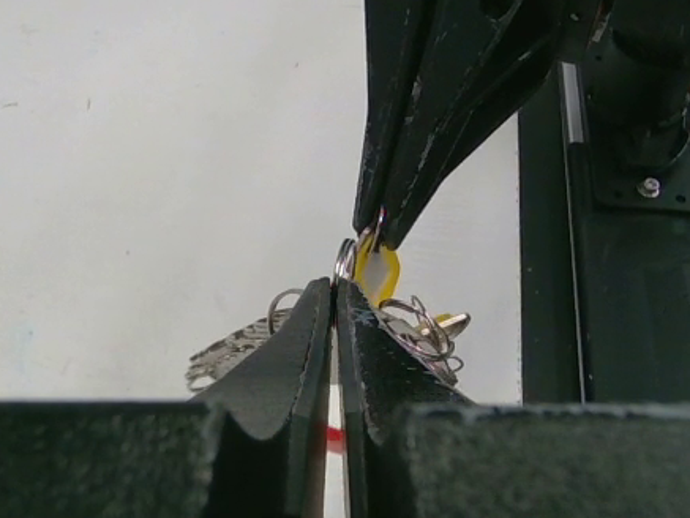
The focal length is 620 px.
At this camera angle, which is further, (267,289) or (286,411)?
(267,289)

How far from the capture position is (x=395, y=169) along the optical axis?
17.7 centimetres

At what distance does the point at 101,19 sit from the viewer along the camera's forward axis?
567 millimetres

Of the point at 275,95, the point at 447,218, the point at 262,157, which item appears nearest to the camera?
the point at 447,218

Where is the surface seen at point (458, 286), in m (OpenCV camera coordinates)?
(0.071, 0.017, 0.393)

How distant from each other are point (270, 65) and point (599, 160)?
0.274 metres

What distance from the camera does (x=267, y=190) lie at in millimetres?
443

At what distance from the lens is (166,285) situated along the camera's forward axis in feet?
1.324

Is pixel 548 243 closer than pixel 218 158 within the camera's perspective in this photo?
Yes

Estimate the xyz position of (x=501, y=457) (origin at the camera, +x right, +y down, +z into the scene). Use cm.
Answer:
(0.8, 1.0, 3.3)

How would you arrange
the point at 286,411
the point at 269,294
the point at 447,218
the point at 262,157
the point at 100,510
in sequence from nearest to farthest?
the point at 100,510, the point at 286,411, the point at 269,294, the point at 447,218, the point at 262,157

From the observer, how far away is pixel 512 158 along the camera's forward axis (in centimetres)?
45.0

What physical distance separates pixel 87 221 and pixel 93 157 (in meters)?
0.063

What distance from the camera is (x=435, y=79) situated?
0.524ft

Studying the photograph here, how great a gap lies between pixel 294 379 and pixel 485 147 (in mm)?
397

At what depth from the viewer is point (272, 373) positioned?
3.58 inches

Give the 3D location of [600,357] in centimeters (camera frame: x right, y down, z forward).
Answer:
(14.8, 5.7, 36.2)

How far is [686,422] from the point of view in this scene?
34mm

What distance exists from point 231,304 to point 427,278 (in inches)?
4.93

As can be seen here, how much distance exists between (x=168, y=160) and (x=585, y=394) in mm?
328

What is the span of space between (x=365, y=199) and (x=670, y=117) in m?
0.340

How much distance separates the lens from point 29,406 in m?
0.035
